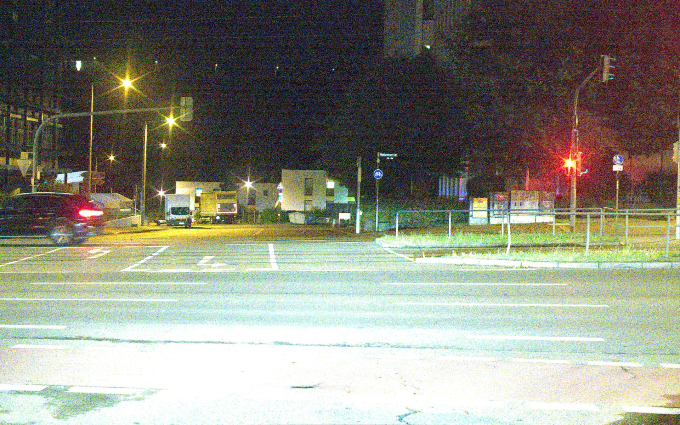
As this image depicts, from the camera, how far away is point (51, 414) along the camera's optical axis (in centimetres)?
850

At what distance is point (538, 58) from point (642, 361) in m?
43.0

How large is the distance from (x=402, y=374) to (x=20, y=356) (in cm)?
360

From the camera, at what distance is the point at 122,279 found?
2161 centimetres

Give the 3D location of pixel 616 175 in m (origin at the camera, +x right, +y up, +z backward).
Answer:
(13.31, 1.56, -57.97)

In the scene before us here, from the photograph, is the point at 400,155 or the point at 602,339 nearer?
the point at 602,339

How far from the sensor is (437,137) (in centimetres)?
5782

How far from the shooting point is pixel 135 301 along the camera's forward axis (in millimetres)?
17214

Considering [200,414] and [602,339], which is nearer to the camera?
[200,414]

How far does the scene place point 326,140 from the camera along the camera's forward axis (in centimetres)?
7929

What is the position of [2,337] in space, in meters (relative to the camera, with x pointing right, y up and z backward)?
(-3.55, -1.36, -12.85)

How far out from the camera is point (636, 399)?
9.60 metres

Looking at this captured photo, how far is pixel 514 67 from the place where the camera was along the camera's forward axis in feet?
169

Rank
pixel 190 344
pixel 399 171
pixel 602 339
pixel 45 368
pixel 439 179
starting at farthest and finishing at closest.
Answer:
pixel 439 179
pixel 399 171
pixel 602 339
pixel 190 344
pixel 45 368

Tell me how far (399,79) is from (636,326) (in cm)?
4462

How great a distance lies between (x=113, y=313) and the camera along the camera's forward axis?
15480 millimetres

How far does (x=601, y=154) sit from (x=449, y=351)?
39870 millimetres

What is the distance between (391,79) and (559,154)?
1130 cm

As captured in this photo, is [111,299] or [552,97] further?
[552,97]

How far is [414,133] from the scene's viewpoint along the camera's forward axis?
2288 inches

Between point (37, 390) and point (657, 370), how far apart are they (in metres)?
5.67

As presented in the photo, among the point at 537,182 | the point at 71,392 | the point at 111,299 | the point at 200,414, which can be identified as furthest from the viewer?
the point at 537,182

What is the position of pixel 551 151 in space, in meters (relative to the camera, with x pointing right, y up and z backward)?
(9.06, 2.40, -51.46)
